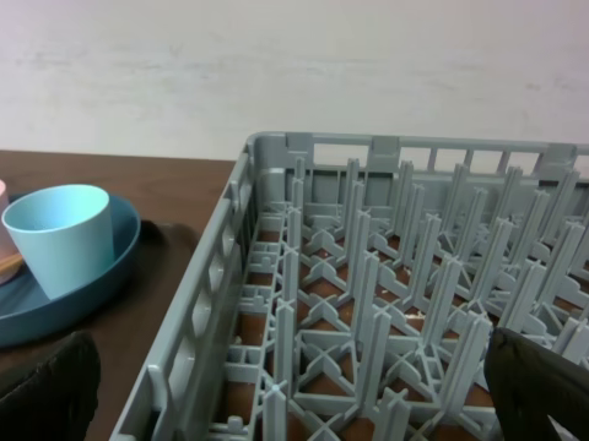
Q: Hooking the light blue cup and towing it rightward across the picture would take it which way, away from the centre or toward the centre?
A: Toward the centre
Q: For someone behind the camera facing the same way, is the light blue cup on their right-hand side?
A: No
